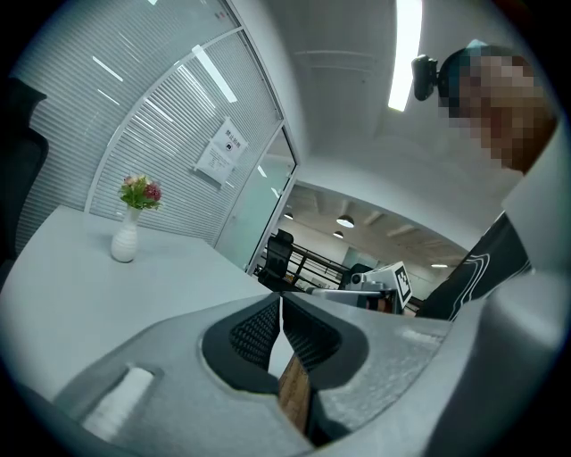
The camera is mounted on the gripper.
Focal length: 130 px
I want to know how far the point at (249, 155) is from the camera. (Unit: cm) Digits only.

143.6

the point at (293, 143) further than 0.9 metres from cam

Yes.

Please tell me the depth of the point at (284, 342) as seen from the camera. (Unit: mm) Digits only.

419

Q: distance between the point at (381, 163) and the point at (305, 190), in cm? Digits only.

457.7

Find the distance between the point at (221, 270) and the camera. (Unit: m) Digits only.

0.788

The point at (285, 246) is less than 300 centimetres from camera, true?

Yes.

